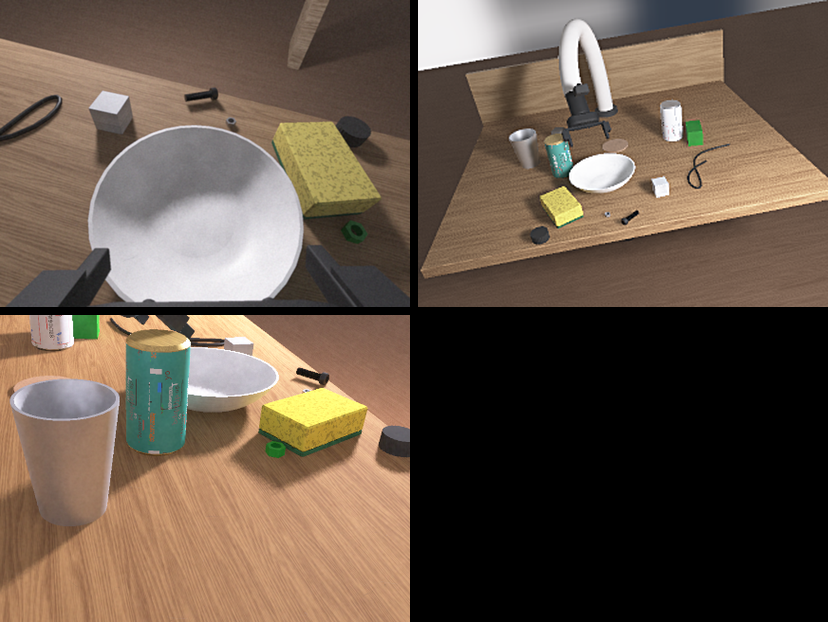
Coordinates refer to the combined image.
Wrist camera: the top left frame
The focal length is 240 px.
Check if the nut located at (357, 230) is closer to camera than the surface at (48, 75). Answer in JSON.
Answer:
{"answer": true}
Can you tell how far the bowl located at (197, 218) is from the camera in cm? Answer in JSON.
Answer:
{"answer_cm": 24.1}
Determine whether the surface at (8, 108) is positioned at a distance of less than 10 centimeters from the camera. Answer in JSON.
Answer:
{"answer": false}
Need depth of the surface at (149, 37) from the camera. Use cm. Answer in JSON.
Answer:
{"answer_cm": 175.6}
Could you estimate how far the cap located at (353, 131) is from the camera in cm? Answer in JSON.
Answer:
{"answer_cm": 32.3}
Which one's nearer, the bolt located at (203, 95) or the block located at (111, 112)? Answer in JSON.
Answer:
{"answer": "block"}
